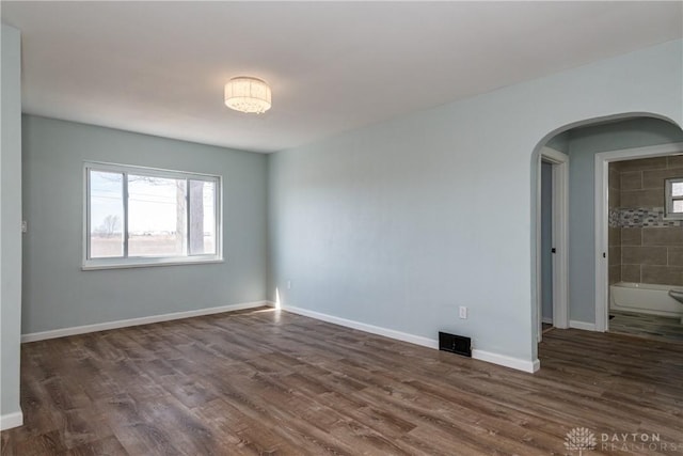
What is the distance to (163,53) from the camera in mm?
2695

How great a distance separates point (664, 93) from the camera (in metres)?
2.58

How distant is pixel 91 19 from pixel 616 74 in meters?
3.56

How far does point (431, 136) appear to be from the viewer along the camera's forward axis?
396 cm

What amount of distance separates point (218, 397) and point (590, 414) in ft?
8.31

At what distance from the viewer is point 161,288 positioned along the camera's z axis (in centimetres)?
514

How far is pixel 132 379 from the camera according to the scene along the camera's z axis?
10.2ft

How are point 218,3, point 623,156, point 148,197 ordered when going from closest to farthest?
point 218,3 → point 623,156 → point 148,197

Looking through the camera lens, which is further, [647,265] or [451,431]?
[647,265]

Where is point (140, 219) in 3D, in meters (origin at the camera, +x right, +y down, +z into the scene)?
(-2.66, -0.11, 5.02)

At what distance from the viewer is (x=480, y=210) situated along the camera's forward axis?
356 cm

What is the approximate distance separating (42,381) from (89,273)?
180 cm

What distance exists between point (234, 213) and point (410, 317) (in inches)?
127

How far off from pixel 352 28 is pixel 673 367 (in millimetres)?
3827

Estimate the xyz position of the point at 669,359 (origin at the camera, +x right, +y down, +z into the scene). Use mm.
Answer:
(3018, 1207, 3488)

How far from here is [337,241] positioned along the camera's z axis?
5.05 m

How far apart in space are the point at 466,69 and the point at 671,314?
4.86m

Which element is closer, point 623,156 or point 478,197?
point 478,197

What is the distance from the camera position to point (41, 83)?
10.8 feet

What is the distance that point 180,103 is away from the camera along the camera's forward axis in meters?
3.74

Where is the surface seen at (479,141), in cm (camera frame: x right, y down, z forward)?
(130, -82, 358)

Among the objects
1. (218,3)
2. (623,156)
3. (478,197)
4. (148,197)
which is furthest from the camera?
(148,197)

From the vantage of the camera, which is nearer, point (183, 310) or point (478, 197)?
point (478, 197)
